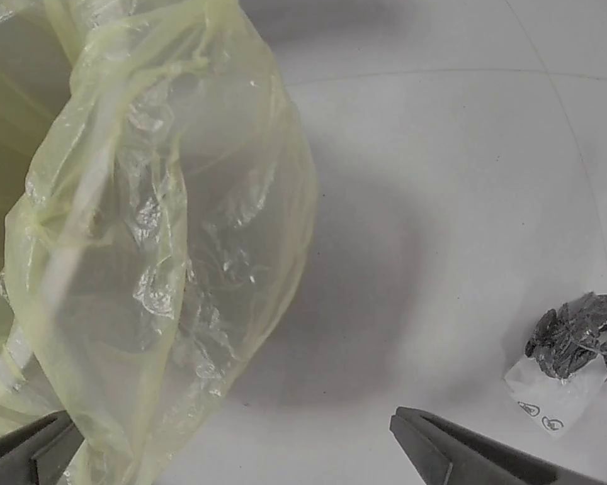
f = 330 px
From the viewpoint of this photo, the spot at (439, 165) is 33.1 centimeters away.
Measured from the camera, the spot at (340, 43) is 35.5 centimeters away.
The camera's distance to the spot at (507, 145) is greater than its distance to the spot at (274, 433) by 5.6 centimeters.
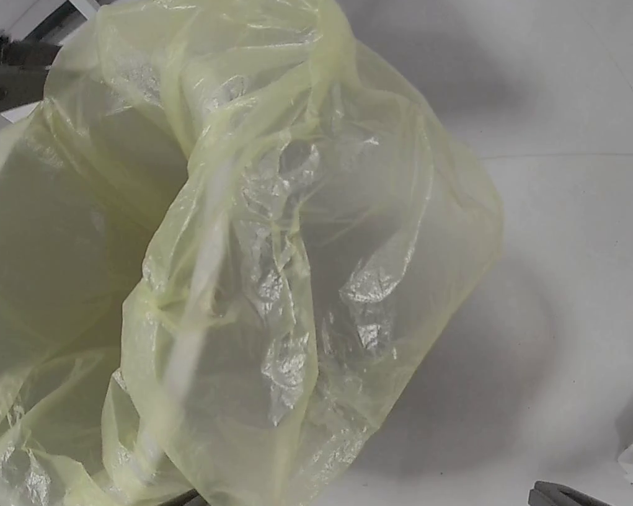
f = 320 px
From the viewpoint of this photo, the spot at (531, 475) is 20.3 centimeters away.
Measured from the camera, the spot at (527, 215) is 29.2 centimeters away.
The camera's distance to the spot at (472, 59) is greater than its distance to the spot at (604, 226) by 12.4 centimeters.
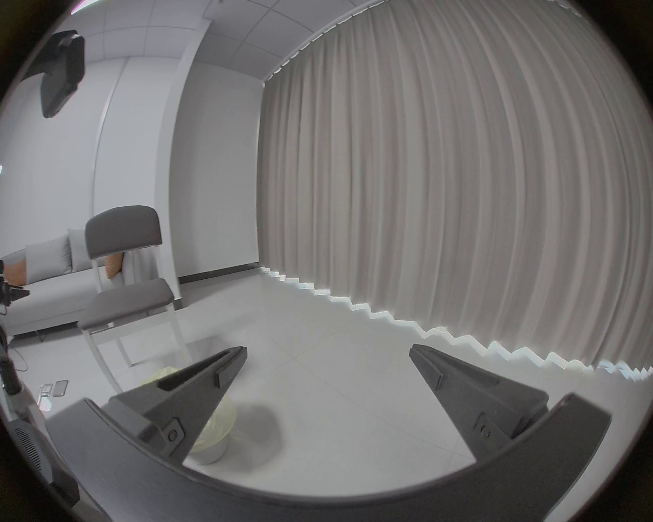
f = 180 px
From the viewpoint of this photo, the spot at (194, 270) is 184.2 centimeters away.
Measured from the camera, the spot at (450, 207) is 82.4 centimeters away.
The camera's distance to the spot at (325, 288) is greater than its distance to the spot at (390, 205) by 58.4 centimeters.
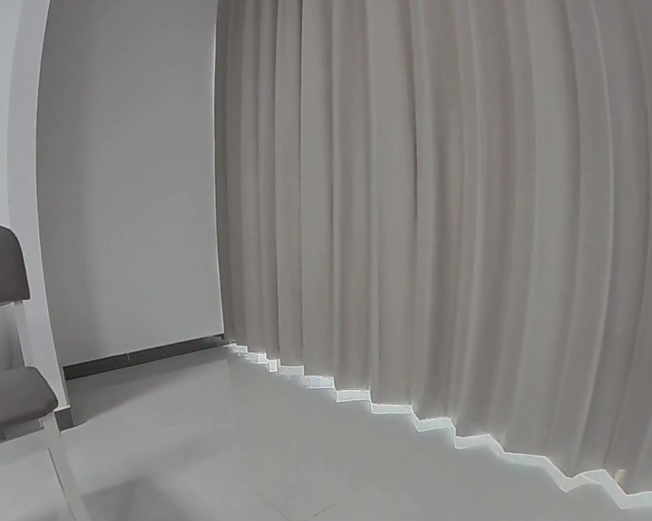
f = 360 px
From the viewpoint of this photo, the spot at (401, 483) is 89.9 centimeters away.
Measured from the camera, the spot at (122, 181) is 208.7 centimeters away.
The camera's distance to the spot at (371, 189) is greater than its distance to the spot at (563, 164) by 53.1 centimeters.
